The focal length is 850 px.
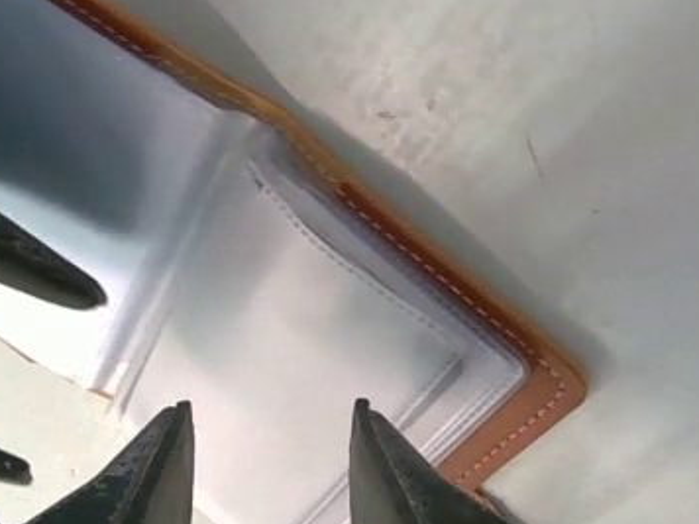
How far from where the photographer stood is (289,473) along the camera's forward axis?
0.194 metres

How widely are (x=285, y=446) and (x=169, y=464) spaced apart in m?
0.080

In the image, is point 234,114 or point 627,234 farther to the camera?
point 234,114

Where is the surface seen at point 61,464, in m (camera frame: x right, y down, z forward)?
(-0.092, 0.064, 0.260)

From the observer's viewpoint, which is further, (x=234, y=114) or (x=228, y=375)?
(x=228, y=375)

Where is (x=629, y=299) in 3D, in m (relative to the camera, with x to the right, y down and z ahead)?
(0.046, 0.006, 0.145)

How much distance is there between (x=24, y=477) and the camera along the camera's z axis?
16.0 cm

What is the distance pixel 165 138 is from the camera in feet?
0.559

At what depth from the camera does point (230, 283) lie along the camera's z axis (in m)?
0.178

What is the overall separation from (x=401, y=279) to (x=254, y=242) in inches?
1.25

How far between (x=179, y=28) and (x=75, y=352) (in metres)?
0.087

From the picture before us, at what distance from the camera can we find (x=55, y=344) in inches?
8.17

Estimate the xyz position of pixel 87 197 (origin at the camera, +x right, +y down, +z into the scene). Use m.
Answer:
(-0.058, -0.014, 0.183)

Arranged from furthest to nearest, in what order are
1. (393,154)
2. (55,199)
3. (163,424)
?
(55,199)
(393,154)
(163,424)

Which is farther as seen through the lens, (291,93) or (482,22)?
(291,93)

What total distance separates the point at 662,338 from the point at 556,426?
1.11 inches

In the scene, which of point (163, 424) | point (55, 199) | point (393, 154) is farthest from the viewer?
point (55, 199)

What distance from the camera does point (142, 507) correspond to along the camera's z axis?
0.092 meters

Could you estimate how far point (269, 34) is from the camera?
0.157 m

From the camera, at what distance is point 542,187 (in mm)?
144

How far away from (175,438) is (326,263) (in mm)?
56

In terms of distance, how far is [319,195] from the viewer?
0.162 meters
